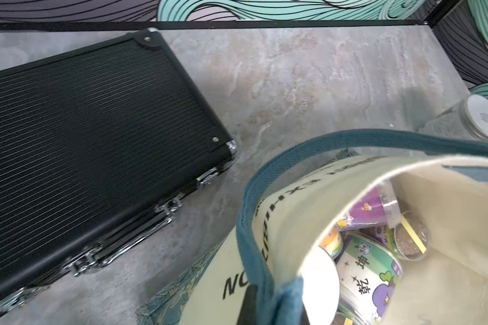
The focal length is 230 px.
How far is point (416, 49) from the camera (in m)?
0.590
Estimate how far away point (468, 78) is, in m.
0.641
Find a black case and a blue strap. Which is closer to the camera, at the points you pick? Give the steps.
Black case: at (89, 133), depth ≈ 24.3 cm
Blue strap: at (271, 319), depth ≈ 7.1 cm
Depths: 7.1 < 24.3
Closer: blue strap
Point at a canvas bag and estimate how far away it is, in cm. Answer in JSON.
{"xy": [481, 304], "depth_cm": 23.0}
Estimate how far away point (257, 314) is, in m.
0.073
